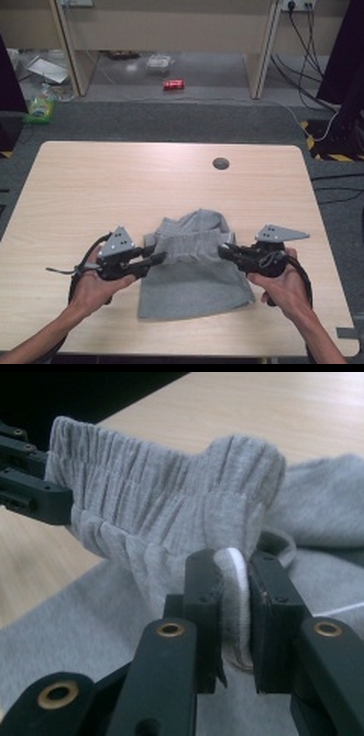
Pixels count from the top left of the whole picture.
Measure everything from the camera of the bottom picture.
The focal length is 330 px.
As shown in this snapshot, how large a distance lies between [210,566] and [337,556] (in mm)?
141

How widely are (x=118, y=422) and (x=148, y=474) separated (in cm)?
41.3

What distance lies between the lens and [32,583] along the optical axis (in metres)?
0.300

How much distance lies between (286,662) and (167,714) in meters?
0.037

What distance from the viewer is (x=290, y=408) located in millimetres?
386

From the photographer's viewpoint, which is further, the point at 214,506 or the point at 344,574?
the point at 344,574

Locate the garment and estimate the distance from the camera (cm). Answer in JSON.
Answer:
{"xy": [173, 501], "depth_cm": 15.9}

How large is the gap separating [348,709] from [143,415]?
543 millimetres

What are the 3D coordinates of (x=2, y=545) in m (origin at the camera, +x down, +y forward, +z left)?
(-0.009, 0.367, 0.195)

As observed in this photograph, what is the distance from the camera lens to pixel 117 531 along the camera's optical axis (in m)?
0.166

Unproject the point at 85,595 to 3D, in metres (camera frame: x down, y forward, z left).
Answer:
(0.033, 0.263, 0.076)

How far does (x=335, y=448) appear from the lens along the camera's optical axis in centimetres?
30.1

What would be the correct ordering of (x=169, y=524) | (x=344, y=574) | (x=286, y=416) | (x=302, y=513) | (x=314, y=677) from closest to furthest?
1. (x=314, y=677)
2. (x=169, y=524)
3. (x=344, y=574)
4. (x=302, y=513)
5. (x=286, y=416)

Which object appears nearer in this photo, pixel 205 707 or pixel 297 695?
pixel 297 695

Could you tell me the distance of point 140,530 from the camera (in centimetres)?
16.4

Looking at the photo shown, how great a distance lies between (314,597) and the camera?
0.597 ft

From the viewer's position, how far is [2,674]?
23.3 centimetres

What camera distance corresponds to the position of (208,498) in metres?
0.130
